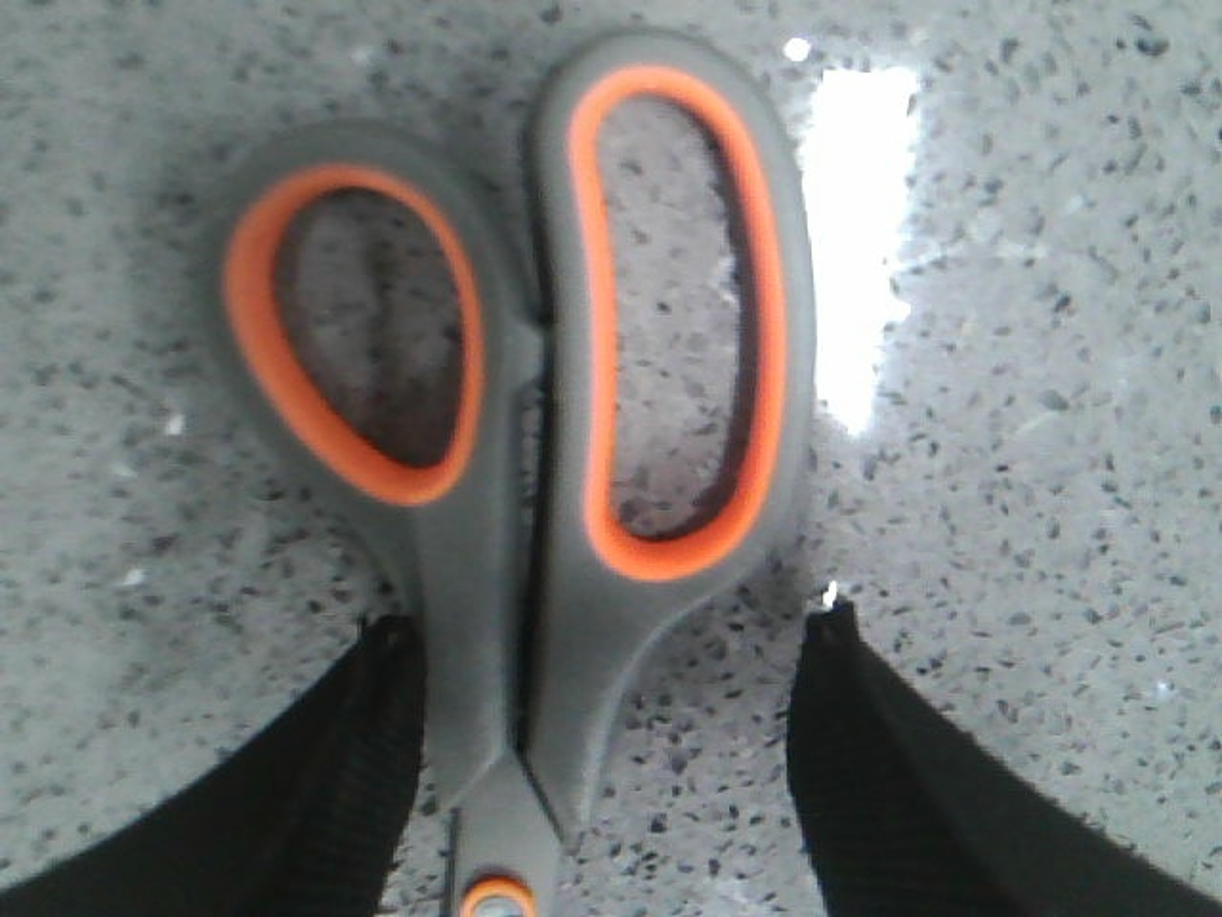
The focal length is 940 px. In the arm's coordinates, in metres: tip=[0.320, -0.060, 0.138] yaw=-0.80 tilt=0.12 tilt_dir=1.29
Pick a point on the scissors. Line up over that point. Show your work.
Scissors: pixel (520, 717)
Going straight down, the gripper lands at: (612, 642)
Error right in the image ≈ -0.013 m
Error up in the image ≈ -0.013 m
Image right, in the arm's axes = (cos(yaw), sin(yaw)) = (cos(-0.80), sin(-0.80)) = (0.697, -0.717)
Image up, in the arm's axes = (-sin(yaw), cos(yaw)) = (0.717, 0.697)
Move = error right × image right + error up × image up = -0.013 × (0.697, -0.717) + (-0.013) × (0.717, 0.697) = (-0.018, 0.000) m
Goal = tip + move = (0.320, -0.060) + (-0.018, 0.000) = (0.302, -0.060) m
Length of the move = √((-0.018)² + 0.000²) = 0.018 m
Lined up to begin with (within 0.02 m)? 0.018 < 0.02, so yes
